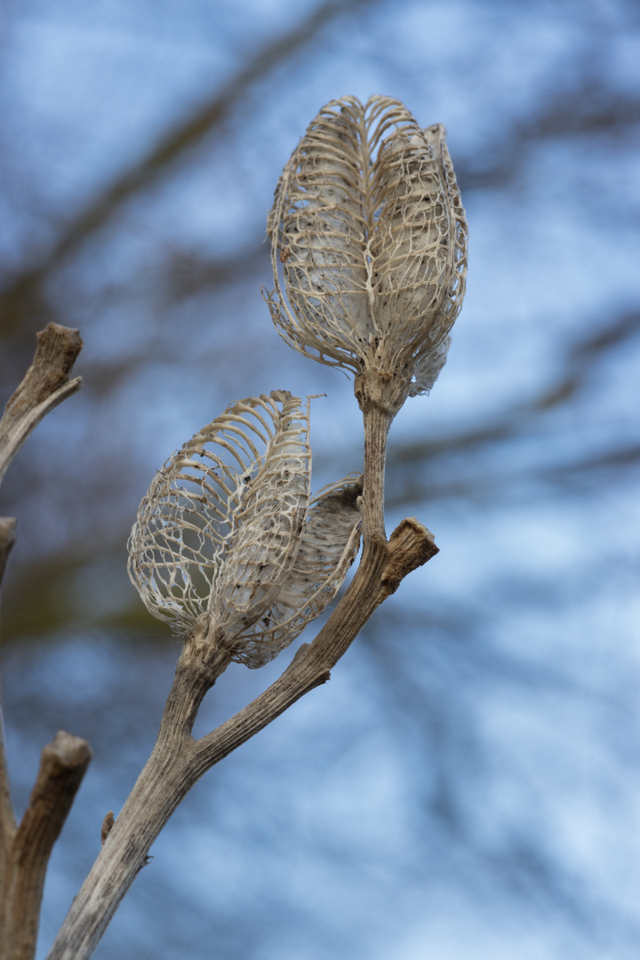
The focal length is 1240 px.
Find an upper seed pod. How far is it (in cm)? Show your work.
Location: (369, 244)
Opposite edges: (354, 97), (400, 403)
Apparent size = √((400 - 354)² + (403 - 97)²) = 309 px
Real size ≈ 5.9 cm
Distance from the camera = focal length · real size / apparent size = 1240 · 5.9 / 309 = 23.7 cm
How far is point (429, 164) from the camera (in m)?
0.242
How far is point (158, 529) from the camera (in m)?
0.228
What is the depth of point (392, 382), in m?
0.233
